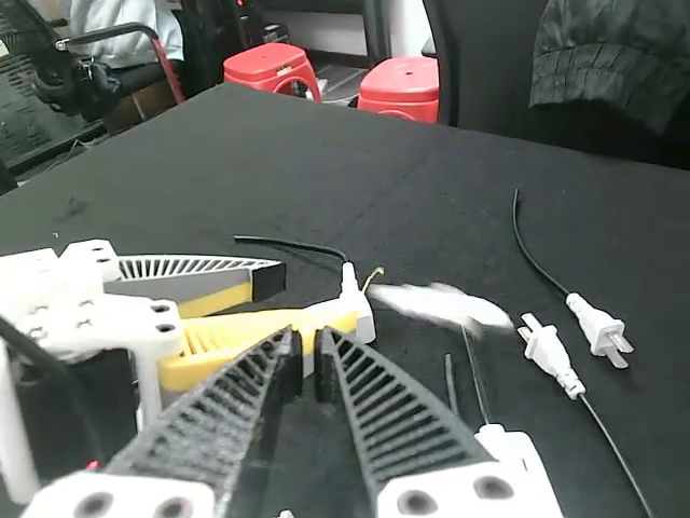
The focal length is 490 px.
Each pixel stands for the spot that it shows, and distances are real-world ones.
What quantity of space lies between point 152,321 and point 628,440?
0.23 meters

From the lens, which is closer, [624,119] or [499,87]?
[624,119]

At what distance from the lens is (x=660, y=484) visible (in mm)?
220

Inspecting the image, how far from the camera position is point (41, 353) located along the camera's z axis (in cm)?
11.4

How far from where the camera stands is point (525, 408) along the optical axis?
0.26 metres

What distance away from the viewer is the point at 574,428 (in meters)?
0.24

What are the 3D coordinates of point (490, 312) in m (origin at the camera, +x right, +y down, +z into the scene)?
(0.094, 0.038, 0.304)

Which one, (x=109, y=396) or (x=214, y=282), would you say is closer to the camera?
(x=109, y=396)

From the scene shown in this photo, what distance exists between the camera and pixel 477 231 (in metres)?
0.36

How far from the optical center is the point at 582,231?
1.119ft

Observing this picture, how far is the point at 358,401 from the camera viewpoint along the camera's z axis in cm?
9.9

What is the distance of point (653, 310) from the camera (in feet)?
0.94

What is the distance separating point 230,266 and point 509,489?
0.441ft

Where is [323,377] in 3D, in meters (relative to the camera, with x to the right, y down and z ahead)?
(-0.004, 0.030, 0.118)

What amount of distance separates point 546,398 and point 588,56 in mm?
295

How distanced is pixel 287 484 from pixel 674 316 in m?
0.23

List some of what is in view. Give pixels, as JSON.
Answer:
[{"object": "white outlet socket", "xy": [518, 447]}]

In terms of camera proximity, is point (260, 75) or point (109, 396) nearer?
point (109, 396)
